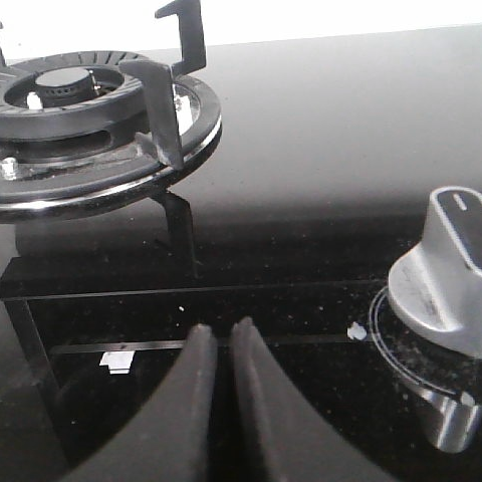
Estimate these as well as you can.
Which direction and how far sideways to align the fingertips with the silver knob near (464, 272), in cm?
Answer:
I'd say 6.6 cm to the right.
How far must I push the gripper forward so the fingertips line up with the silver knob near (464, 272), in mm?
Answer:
The silver knob near (464, 272) is 23 mm ahead.
